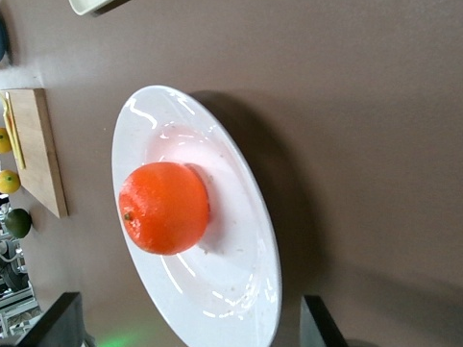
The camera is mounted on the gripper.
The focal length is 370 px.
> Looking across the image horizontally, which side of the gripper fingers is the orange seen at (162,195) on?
left
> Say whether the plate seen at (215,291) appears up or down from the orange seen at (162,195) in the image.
down
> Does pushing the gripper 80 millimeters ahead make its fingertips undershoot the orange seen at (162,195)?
yes
